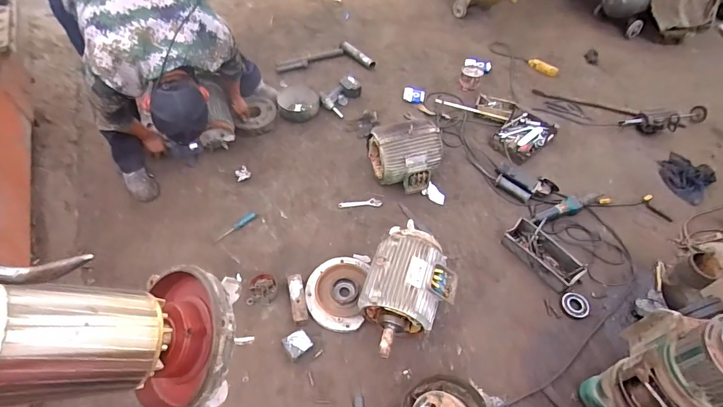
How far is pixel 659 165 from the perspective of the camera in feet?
6.437

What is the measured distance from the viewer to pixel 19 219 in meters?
1.290

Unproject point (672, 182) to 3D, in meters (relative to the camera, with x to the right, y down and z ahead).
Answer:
(1.501, -0.100, 1.894)

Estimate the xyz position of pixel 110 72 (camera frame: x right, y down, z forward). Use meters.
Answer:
(-0.752, -0.391, 1.176)

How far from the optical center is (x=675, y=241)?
1.666 metres

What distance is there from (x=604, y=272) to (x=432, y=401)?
0.934 meters

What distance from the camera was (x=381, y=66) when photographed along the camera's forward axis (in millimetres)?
2291

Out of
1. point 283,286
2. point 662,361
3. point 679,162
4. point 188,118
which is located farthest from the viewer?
point 679,162

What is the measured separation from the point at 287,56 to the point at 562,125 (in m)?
1.589

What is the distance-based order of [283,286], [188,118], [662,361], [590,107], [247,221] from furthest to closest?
[590,107] → [247,221] → [283,286] → [188,118] → [662,361]

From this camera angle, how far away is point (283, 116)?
200.8 centimetres

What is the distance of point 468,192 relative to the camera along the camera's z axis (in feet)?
5.854

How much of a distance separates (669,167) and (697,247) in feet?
1.584

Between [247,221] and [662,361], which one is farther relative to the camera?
[247,221]

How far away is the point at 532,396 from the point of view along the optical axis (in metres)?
1.286

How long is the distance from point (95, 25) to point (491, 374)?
1.627 meters

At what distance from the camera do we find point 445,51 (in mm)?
2417

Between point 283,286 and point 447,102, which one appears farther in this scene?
point 447,102

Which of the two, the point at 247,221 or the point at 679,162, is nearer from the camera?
the point at 247,221

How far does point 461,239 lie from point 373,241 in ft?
1.188

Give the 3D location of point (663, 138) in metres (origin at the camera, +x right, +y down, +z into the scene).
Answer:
(1.579, -0.341, 2.056)

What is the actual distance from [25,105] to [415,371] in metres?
1.814

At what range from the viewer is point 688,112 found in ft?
7.033
